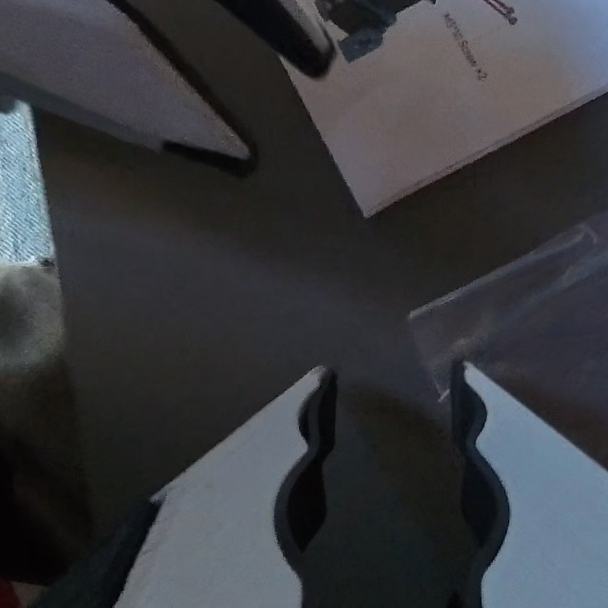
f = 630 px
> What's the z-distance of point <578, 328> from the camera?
150 mm
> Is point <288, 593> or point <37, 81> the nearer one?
point <288, 593>
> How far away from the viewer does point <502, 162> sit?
171 mm
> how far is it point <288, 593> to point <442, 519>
80 mm
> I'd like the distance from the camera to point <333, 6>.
198 mm
